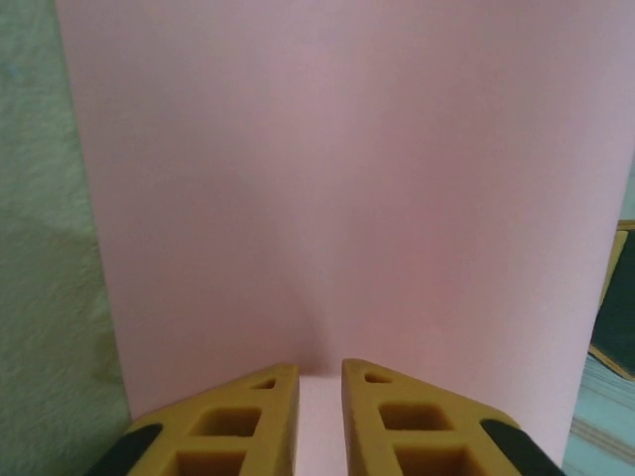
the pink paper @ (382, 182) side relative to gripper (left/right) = right
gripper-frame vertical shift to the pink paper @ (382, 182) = up by 4.4 centimetres
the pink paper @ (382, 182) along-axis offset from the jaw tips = 1.6 centimetres
